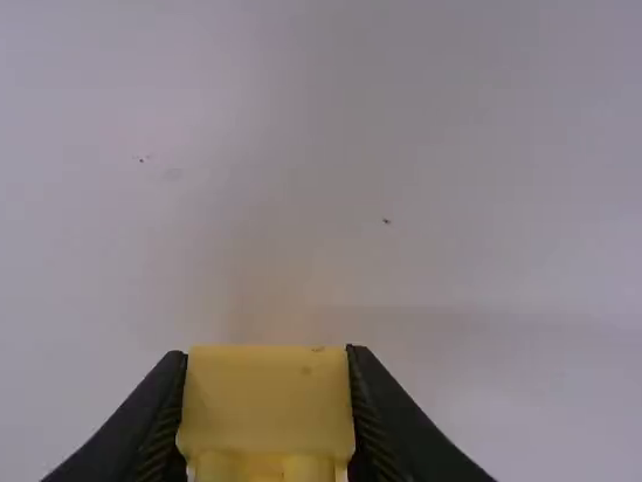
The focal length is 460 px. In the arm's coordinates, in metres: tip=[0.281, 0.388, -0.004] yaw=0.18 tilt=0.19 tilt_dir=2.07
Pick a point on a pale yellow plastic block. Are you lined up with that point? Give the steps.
Pale yellow plastic block: pixel (266, 401)
Spot straight below the gripper: (272, 374)
Error right in the picture ~ -0.001 m
Error up in the picture ~ 0.002 m
Picture right, in the arm's axes = (cos(yaw), sin(yaw)) = (cos(0.18), sin(0.18)) = (0.984, 0.179)
Picture up, in the arm's axes = (-sin(yaw), cos(yaw)) = (-0.179, 0.984)
Move = error right * picture right + error up * picture up = -0.001 * (0.984, 0.179) + 0.002 * (-0.179, 0.984) = (-0.001, 0.002) m
New position = tip + move = (0.281, 0.388) + (-0.001, 0.002) = (0.280, 0.390) m
Distance to move = sqrt((-0.001)**2 + 0.002**2) = 0.002 m
Lined up (within 0.02 m)? 0.002 < 0.02, so yes
